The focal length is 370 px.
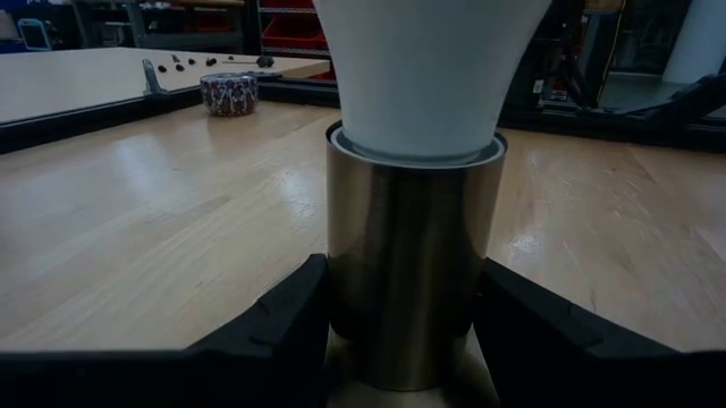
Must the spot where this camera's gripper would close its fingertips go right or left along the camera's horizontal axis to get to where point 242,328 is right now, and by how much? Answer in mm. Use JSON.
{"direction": "left", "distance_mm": 32}

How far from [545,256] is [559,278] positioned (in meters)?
0.017

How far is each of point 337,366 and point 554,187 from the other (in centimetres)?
20.9

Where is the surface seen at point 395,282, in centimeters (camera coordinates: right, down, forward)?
(0.7, 1.7, 8.4)

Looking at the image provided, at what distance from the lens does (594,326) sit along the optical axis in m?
0.065

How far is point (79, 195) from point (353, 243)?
0.726 feet

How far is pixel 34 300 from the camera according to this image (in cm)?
14.0

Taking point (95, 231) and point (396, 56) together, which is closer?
point (396, 56)

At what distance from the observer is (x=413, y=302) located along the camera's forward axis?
85 millimetres

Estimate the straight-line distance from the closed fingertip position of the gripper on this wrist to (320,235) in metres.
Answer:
0.087

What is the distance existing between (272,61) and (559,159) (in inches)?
25.14

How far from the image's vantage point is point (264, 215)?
0.205 metres

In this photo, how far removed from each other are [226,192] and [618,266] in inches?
8.60

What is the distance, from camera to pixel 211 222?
0.197 metres

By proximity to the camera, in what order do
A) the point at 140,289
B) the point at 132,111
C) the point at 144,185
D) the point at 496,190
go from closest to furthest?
the point at 496,190, the point at 140,289, the point at 144,185, the point at 132,111

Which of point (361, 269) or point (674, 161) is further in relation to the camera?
point (674, 161)

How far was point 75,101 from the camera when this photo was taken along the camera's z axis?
1.405 ft

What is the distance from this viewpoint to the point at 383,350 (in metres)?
0.094

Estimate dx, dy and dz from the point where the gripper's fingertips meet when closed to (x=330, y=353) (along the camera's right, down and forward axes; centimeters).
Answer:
(-2.1, 2.5, 0.2)

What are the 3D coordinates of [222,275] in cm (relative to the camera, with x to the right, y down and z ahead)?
(-6.1, 2.9, 15.7)

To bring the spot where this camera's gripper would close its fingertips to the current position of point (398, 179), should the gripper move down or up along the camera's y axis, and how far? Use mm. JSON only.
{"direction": "up", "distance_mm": 24}

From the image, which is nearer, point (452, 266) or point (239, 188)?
point (452, 266)

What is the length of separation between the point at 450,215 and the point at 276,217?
0.145 m

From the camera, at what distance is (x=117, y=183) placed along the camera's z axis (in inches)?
9.41

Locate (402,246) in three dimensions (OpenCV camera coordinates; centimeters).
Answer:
(0.8, 0.8, 7.9)

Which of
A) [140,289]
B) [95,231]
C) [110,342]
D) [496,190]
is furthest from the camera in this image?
[95,231]

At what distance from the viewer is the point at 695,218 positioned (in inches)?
8.51
